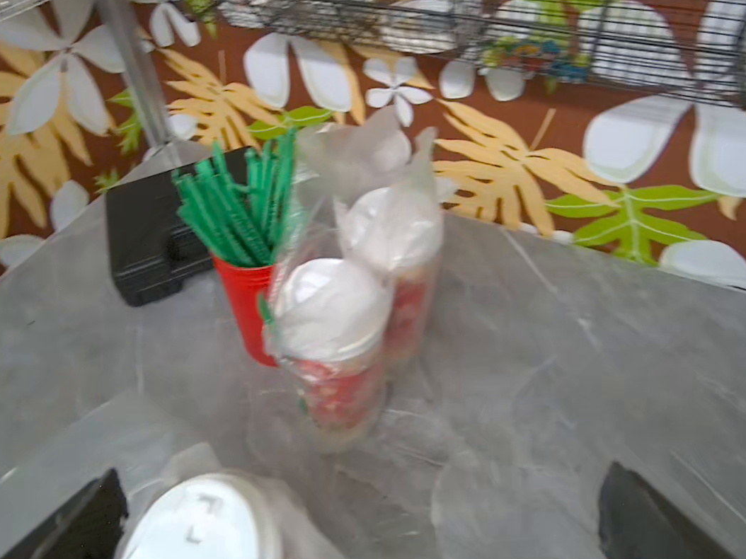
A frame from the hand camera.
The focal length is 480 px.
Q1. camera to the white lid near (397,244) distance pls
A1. 41.3 cm.

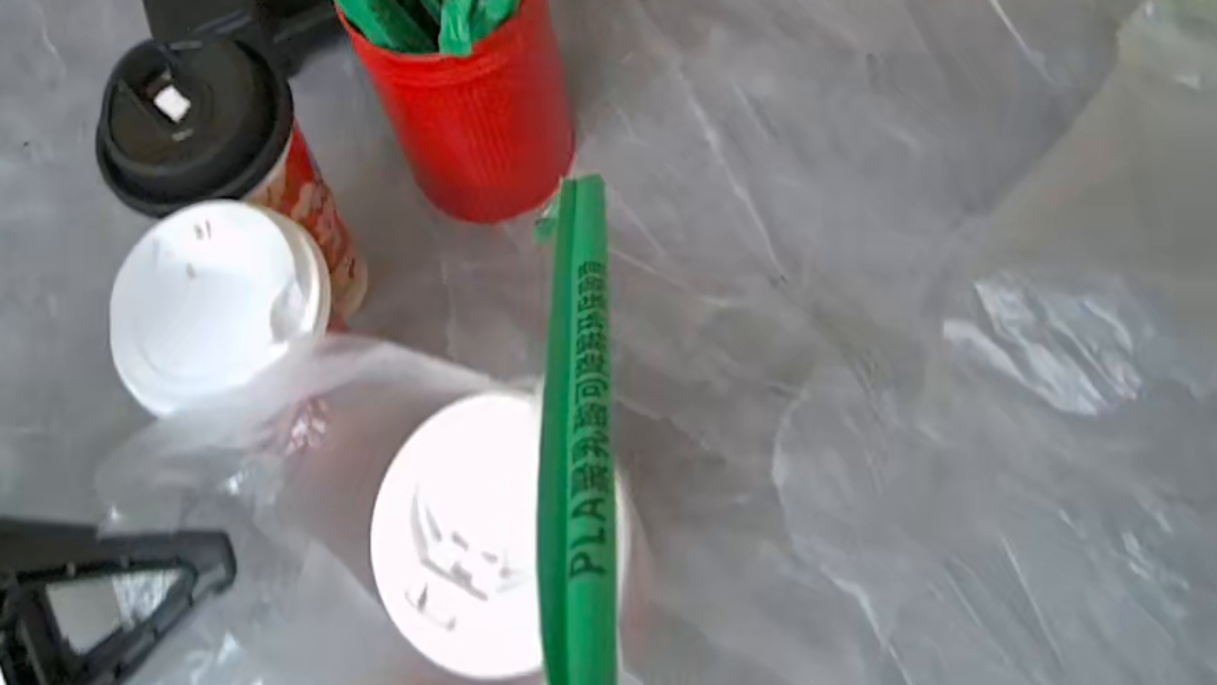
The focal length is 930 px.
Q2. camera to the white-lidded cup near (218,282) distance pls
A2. 37.1 cm.

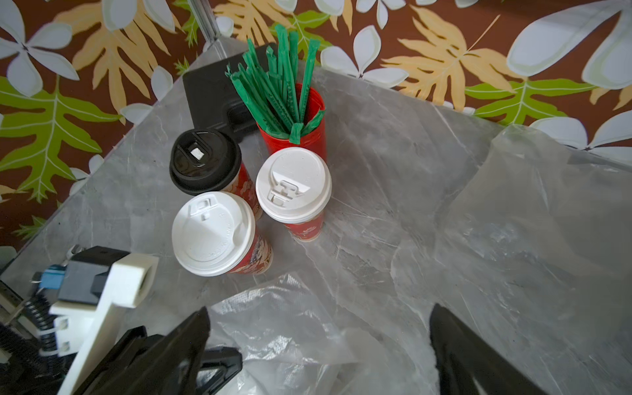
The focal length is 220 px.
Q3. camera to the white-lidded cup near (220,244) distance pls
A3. 22.8 cm.

